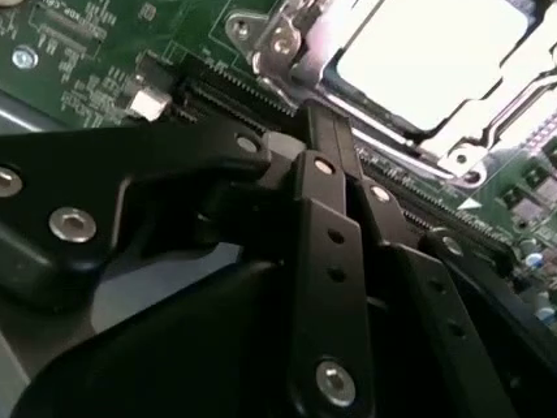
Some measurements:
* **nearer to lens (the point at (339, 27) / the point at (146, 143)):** the point at (146, 143)
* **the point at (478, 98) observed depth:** 15.5 centimetres
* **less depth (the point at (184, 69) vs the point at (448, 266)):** the point at (448, 266)
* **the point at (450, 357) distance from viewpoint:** 8.0 centimetres
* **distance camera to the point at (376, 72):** 15.0 centimetres
